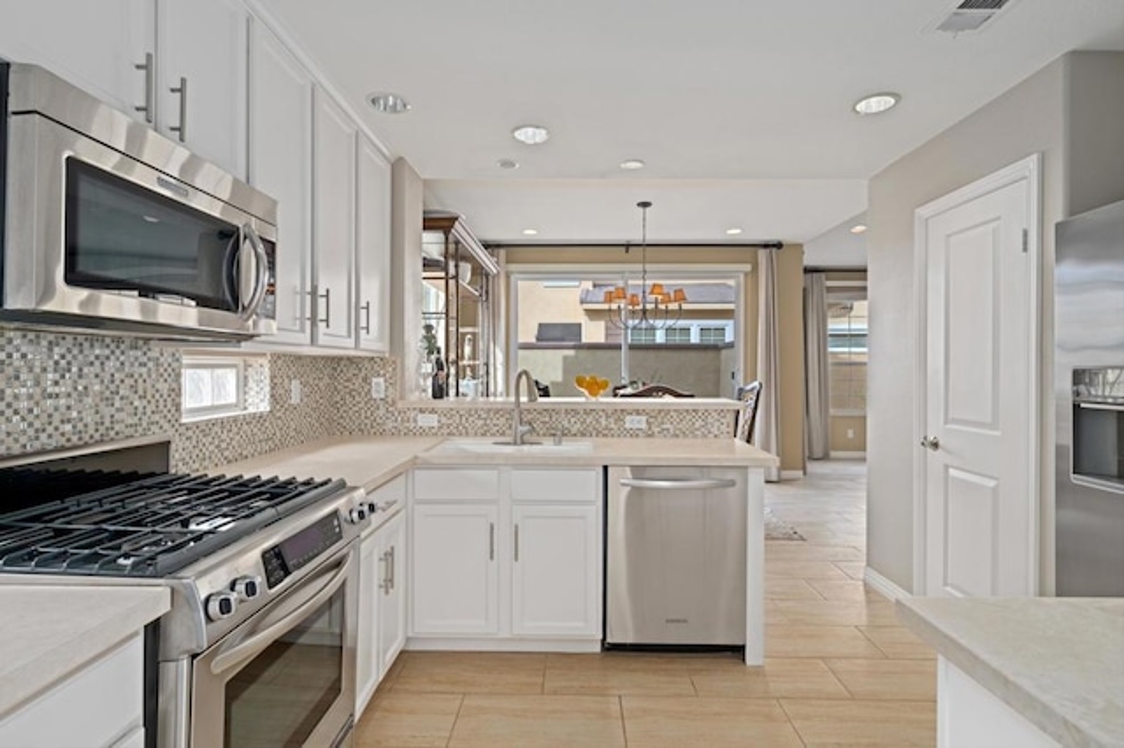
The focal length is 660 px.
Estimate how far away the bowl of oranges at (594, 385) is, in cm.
399.3
